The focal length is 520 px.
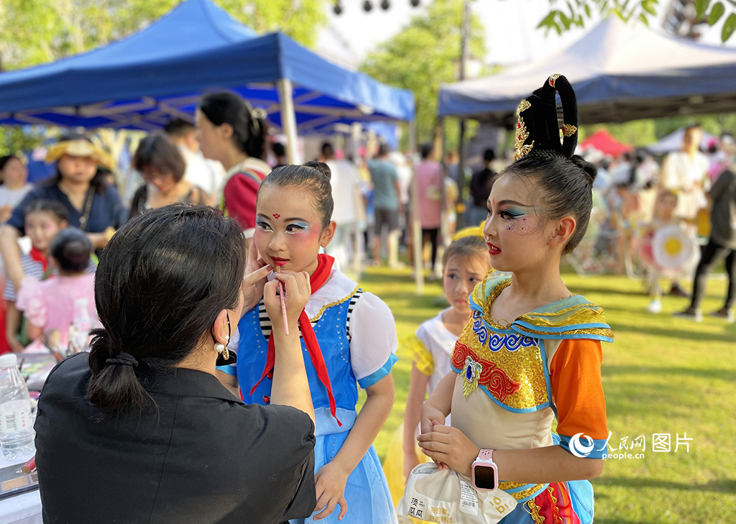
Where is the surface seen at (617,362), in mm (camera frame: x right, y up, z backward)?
(2384, -960, -4961)

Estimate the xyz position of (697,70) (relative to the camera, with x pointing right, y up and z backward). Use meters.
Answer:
(3.37, 1.95, -5.31)

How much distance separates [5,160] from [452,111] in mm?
5249

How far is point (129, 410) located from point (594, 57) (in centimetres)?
657

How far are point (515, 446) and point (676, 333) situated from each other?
5403 millimetres

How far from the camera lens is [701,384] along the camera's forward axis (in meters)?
4.43

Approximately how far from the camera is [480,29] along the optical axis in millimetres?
23656

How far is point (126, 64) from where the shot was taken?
173 inches

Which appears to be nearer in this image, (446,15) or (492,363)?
(492,363)

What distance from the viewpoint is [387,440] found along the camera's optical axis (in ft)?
11.7

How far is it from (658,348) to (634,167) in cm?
669

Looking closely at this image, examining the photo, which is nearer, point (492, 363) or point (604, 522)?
point (492, 363)

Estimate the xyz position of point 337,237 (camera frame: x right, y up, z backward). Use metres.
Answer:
(-0.45, 0.36, -7.66)

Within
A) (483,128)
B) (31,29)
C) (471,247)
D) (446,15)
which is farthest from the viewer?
(446,15)

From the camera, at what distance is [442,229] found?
7934mm

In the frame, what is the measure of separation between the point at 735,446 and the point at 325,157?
615 cm

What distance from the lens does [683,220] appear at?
21.6 ft

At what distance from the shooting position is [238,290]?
3.73ft

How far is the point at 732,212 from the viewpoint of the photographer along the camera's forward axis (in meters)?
5.84

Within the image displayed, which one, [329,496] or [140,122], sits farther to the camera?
[140,122]

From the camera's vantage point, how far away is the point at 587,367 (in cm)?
118

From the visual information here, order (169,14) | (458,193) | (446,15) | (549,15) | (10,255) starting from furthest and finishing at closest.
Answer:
(446,15)
(458,193)
(169,14)
(10,255)
(549,15)

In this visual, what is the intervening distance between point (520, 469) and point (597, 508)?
75.7 inches
